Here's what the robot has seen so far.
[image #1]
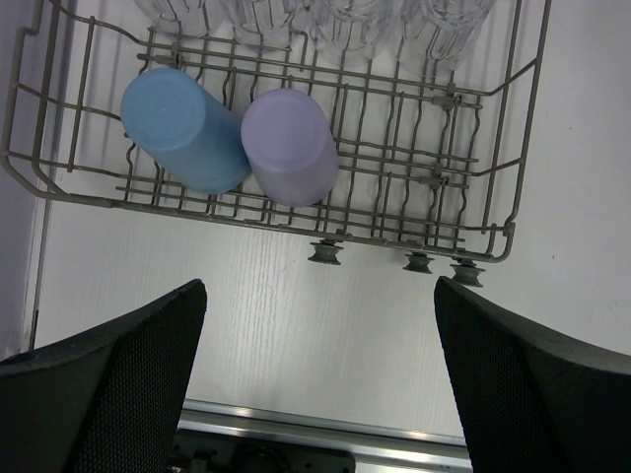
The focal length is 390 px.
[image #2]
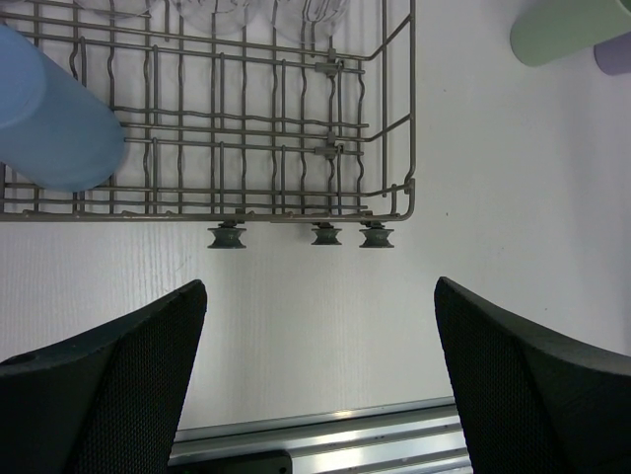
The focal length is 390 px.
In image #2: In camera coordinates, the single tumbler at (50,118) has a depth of 9 inches.
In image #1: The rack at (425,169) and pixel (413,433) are 11 inches apart.
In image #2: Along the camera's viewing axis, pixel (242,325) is 15 inches out.
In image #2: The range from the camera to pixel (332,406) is 16 inches.
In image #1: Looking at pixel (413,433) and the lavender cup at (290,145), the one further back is pixel (413,433).
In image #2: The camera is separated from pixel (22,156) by 9 inches.
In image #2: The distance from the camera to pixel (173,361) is 5 inches.
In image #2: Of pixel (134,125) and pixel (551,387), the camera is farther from pixel (134,125).
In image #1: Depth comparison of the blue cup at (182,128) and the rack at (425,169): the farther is the rack.
